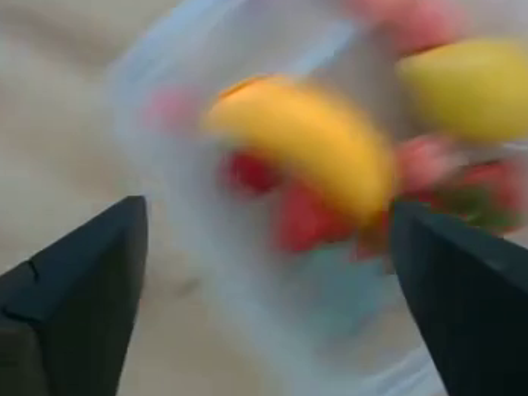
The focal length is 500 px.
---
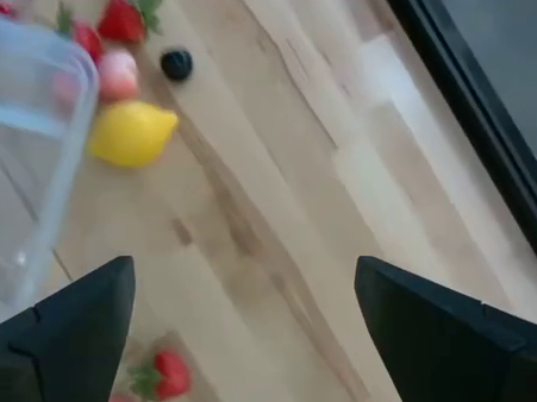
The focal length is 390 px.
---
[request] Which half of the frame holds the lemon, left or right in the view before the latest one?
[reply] Right
